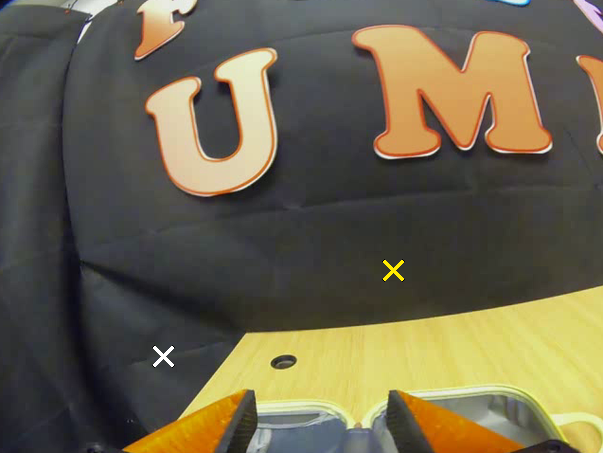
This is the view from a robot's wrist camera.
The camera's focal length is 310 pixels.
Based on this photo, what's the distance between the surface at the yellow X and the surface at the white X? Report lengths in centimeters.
67.2 centimetres.
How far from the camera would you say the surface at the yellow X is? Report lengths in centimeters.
60.7 centimetres.
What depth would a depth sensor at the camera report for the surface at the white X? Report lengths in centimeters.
71.8 centimetres.
